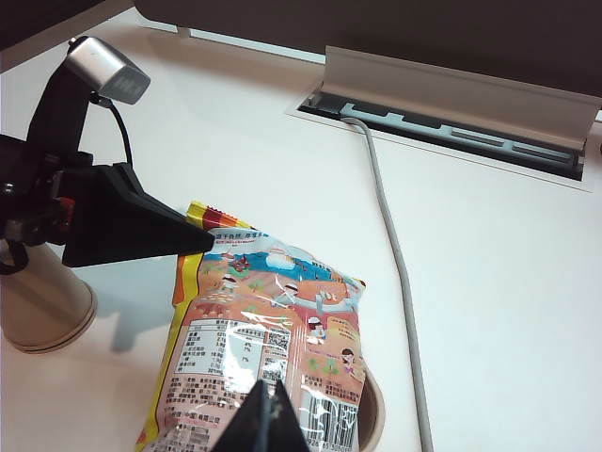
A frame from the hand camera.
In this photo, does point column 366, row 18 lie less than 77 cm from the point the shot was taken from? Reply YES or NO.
YES.
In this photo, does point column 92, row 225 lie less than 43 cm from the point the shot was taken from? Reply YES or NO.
YES.
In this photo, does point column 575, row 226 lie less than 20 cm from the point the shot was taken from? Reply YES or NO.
NO.
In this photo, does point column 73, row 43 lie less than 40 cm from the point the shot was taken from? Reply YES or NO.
YES.
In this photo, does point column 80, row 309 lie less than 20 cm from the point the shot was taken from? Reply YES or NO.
NO.
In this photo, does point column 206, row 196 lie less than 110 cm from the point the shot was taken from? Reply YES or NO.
YES.
